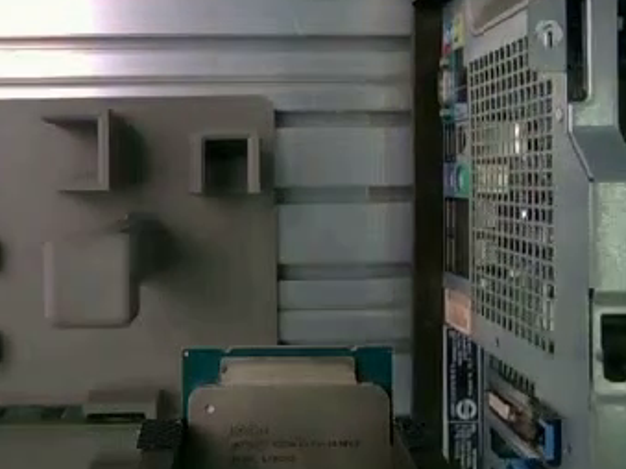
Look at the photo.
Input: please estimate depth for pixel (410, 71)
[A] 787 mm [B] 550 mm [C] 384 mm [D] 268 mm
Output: C
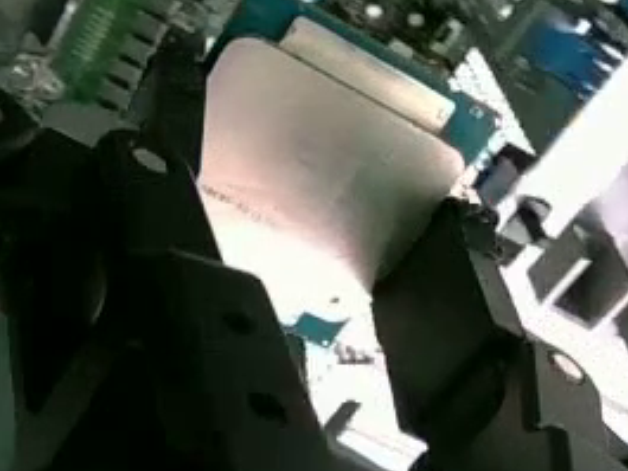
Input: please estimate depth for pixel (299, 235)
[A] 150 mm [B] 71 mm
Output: A
